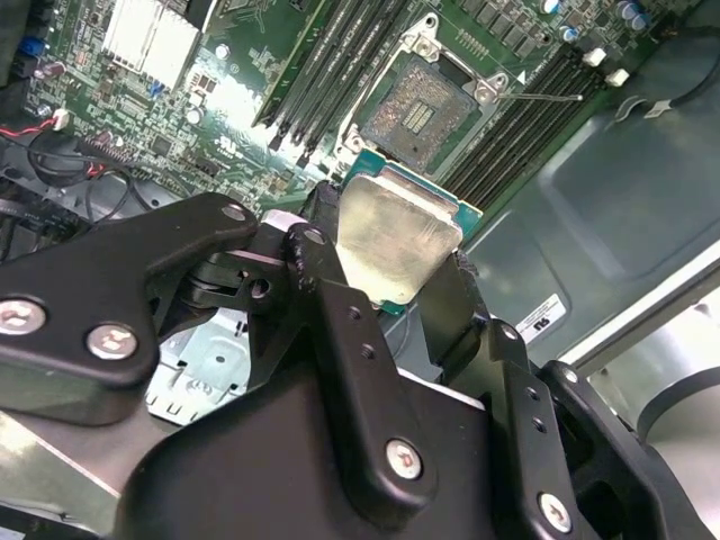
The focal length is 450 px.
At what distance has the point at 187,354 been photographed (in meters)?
0.300

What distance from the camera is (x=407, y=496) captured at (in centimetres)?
5.7

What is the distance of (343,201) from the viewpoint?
0.459ft

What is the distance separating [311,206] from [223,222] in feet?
0.151

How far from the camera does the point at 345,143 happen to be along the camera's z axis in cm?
29.3

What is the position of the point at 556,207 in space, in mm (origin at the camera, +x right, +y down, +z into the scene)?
(123, -37, 275)

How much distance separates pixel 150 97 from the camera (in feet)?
0.927

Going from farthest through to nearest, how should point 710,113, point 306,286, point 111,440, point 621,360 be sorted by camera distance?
1. point 621,360
2. point 710,113
3. point 306,286
4. point 111,440

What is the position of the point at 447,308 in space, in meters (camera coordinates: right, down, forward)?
(0.028, 0.013, 0.140)

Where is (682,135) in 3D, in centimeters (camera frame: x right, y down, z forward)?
(16.1, -6.6, 21.9)

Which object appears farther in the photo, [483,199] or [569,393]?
[483,199]

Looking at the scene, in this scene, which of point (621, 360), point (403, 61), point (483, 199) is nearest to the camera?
point (403, 61)

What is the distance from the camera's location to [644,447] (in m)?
0.099

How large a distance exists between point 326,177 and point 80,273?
253 millimetres

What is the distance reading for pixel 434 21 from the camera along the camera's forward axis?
254 mm

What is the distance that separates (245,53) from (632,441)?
0.887 ft

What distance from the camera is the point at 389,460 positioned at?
6.0cm

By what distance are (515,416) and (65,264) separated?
81 millimetres

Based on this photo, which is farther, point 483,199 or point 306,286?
point 483,199

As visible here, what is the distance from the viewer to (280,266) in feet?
0.352

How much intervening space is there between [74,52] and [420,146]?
8.69 inches

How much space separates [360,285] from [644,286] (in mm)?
123

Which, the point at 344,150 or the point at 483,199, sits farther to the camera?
the point at 483,199
